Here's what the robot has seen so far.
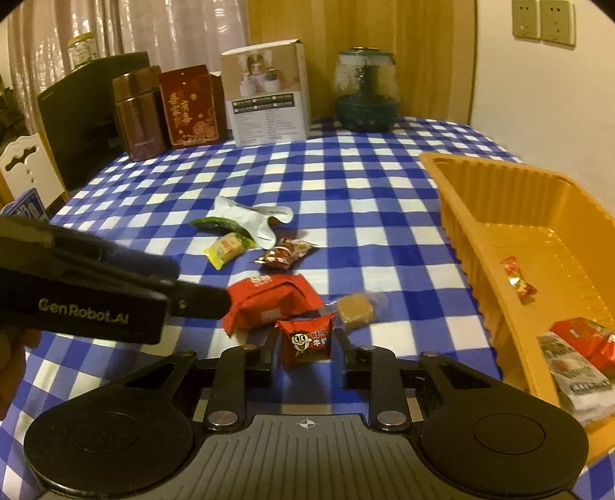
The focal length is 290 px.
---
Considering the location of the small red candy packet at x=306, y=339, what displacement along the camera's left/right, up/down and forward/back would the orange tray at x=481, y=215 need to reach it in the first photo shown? Left by 7.2 inches, down by 3.5 inches and back by 4.9 inches.
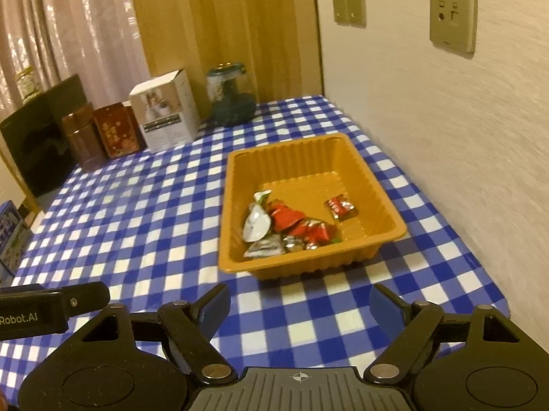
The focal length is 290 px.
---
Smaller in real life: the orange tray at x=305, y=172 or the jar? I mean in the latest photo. The jar.
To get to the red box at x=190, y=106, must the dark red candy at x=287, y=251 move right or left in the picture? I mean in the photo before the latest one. Left.
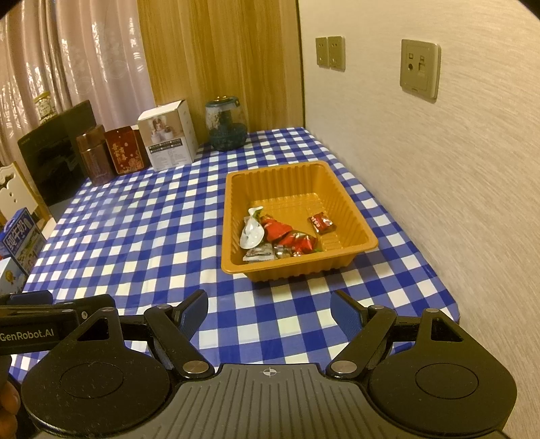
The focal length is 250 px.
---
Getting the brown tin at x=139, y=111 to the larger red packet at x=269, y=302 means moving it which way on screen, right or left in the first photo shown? Right.
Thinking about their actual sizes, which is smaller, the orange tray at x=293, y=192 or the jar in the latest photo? The jar.
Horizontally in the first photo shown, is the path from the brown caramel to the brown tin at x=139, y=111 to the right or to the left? Left.
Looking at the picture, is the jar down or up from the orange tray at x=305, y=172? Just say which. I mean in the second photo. Up.
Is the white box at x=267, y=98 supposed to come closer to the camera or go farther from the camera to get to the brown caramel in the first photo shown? Closer.
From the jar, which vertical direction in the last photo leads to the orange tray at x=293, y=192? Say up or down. Down.
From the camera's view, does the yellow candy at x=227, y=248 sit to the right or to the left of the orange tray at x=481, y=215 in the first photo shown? Left.
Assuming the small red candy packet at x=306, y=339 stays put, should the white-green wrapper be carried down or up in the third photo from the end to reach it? Down.
